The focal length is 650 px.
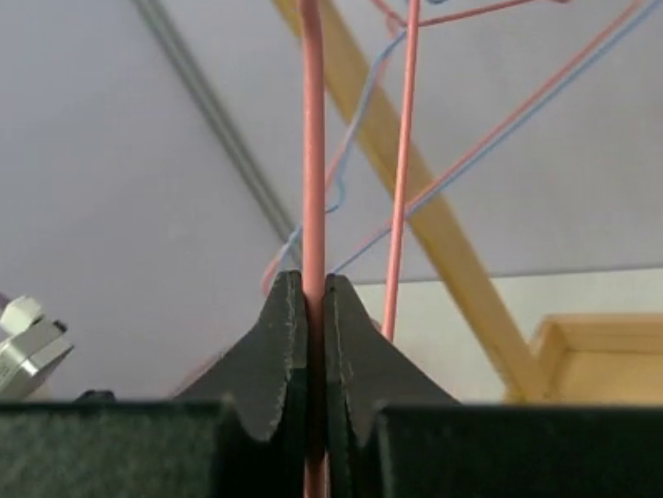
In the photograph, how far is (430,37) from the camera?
810mm

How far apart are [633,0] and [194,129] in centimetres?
69.9

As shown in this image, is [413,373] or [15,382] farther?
[15,382]

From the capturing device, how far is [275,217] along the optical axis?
1.192m

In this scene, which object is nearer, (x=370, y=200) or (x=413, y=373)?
(x=413, y=373)

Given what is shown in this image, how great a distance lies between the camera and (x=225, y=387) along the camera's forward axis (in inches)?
3.37

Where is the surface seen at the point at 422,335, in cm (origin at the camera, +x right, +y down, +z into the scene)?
(13.5, 12.8, 98.7)

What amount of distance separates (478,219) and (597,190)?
18.5cm

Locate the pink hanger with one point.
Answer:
(310, 130)

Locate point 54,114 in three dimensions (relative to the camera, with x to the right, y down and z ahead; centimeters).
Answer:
(-40.0, -19.4, 92.2)

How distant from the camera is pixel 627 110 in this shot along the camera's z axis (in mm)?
735

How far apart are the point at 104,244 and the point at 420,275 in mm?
514

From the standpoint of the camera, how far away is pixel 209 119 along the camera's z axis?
1107 millimetres

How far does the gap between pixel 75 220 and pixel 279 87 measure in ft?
1.198

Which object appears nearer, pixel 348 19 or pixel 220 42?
pixel 348 19

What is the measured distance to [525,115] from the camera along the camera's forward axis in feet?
2.589

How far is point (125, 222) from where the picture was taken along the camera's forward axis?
99.5 centimetres

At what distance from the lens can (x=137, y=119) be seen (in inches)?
40.01
